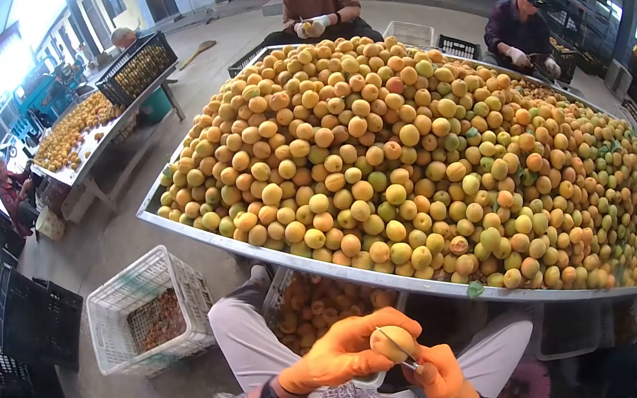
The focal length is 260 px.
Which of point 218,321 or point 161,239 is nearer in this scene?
point 218,321

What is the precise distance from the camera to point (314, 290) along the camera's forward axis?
72.1 centimetres

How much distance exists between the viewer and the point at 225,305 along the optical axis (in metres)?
0.51

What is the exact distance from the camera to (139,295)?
32.31 inches

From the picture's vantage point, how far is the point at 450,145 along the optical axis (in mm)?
530

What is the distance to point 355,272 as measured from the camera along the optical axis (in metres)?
0.47

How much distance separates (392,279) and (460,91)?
0.47 m

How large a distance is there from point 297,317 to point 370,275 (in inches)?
11.95

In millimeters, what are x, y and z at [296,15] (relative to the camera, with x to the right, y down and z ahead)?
(-128, -1086, 1222)

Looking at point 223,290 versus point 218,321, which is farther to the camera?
point 223,290

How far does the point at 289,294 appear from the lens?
69.3 cm

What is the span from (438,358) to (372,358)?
10.2cm

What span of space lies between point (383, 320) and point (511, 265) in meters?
0.39

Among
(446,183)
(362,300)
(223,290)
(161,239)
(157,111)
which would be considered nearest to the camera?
(446,183)

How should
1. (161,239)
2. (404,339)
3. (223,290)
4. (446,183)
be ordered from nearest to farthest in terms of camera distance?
(404,339), (446,183), (223,290), (161,239)

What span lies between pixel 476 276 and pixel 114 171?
194.1 centimetres

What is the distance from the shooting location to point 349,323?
0.24 m

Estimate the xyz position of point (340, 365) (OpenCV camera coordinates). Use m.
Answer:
(0.022, 0.163, 0.211)

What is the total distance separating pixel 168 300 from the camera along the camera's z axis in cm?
88.5

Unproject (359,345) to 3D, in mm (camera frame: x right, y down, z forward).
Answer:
(42, 149, 226)

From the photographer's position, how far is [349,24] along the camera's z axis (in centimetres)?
116.0

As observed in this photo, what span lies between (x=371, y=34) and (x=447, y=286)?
117.5 cm

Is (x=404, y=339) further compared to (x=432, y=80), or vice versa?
(x=432, y=80)
